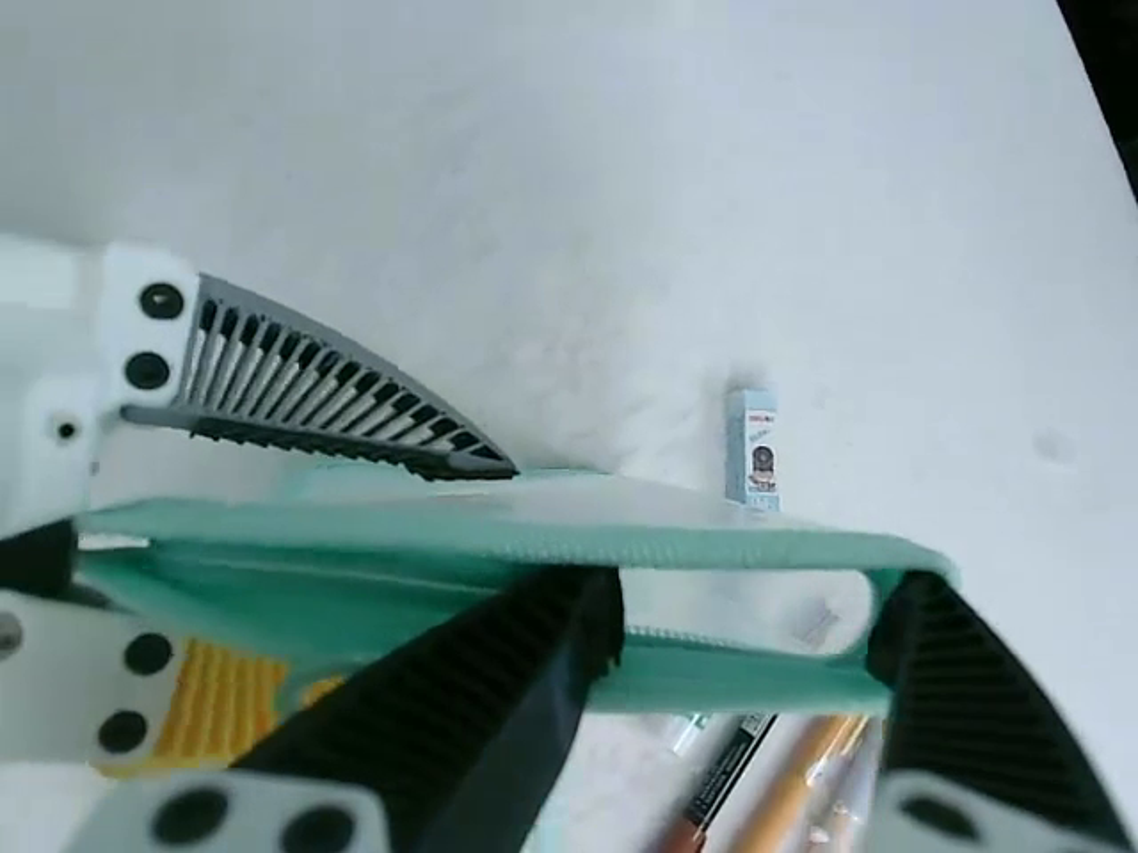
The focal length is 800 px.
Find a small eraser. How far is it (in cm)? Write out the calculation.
Pixel: (753, 409)
Edge pixels: (753, 390), (753, 505)
Apparent span = 505 - 390 = 115 px
Physical span ≈ 4.3 cm
Distance from the camera = focal length · physical span / apparent span = 800 · 4.3 / 115 = 29.9 cm
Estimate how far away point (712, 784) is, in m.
0.304
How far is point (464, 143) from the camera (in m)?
0.272
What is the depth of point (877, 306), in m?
0.307
